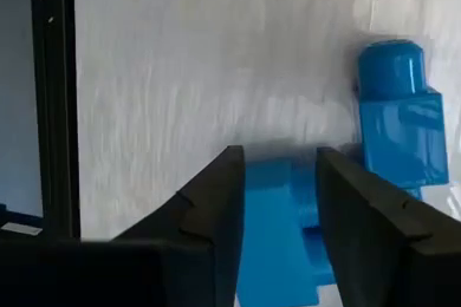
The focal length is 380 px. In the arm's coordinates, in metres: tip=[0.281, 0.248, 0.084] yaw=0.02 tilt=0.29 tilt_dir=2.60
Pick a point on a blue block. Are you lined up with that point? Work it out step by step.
Blue block: pixel (280, 230)
Going straight down, the gripper lands at: (308, 102)
Error right in the image ≈ -0.007 m
Error up in the image ≈ -0.055 m
Image right, in the arm's axes = (cos(yaw), sin(yaw)) = (cos(0.02), sin(0.02)) = (1.000, 0.020)
Image up, in the arm's axes = (-sin(yaw), cos(yaw)) = (-0.020, 1.000)
Move = error right × image right + error up × image up = -0.007 × (1.000, 0.020) + (-0.055) × (-0.020, 1.000) = (-0.006, -0.055) m
New position = tip + move = (0.281, 0.248) + (-0.006, -0.055) = (0.275, 0.193) m
Distance to move = √((-0.006)² + (-0.055)²) = 0.055 m
Lined up (within 0.02 m)? 0.055 ≥ 0.02, so no
